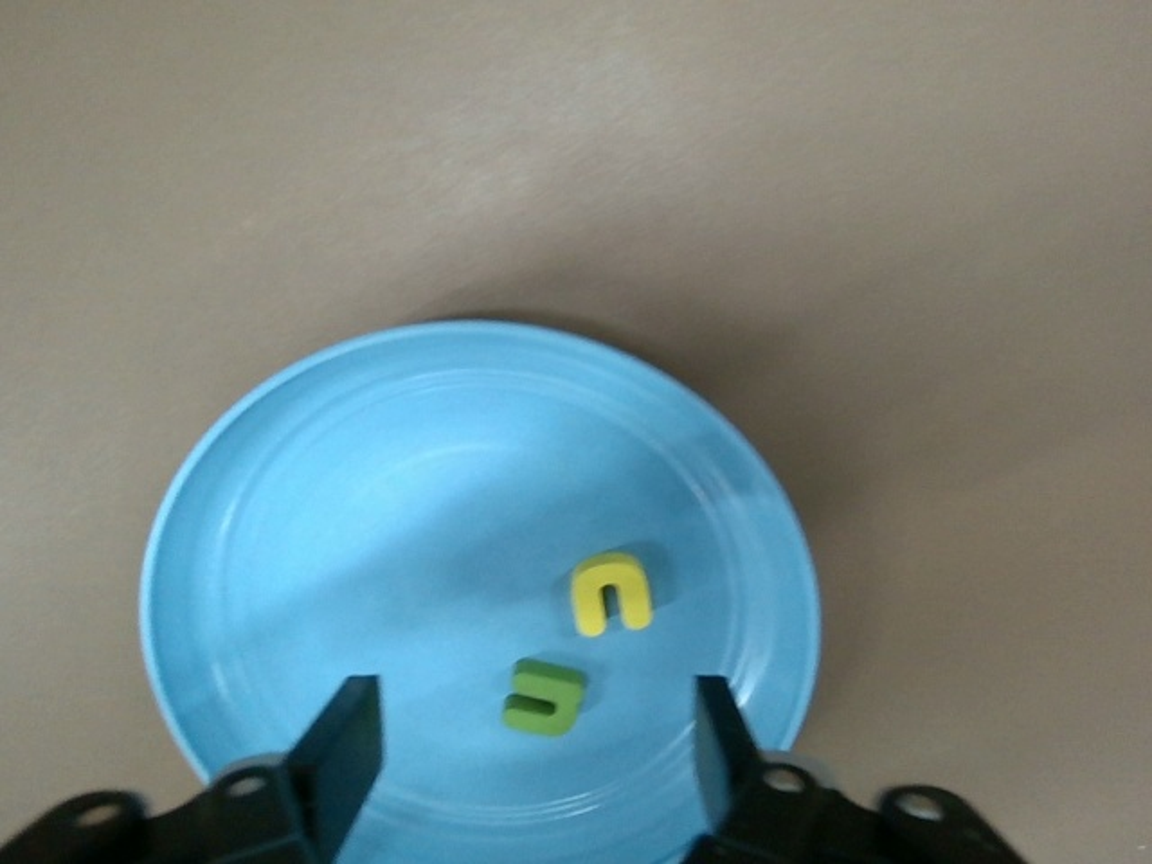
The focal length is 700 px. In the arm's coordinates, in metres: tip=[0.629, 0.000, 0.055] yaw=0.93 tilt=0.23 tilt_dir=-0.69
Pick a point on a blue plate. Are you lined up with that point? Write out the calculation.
Blue plate: pixel (389, 512)
Spot straight below the gripper: (550, 581)
Offset right in the image: about -0.048 m
Offset up in the image: about 0.024 m
Image right, in the arm's axes = (cos(yaw), sin(yaw)) = (cos(0.93), sin(0.93)) = (0.598, 0.802)
Image up, in the arm's axes = (-sin(yaw), cos(yaw)) = (-0.802, 0.598)
Move = offset right * image right + offset up * image up = -0.048 * (0.598, 0.802) + 0.024 * (-0.802, 0.598) = (-0.048, -0.024) m
New position = tip + move = (0.629, 0.000) + (-0.048, -0.024) = (0.581, -0.024) m
Length of the move = sqrt((-0.048)^2 + (-0.024)^2) = 0.054 m
Lined up (within 0.02 m)? 0.054 >= 0.02, so no
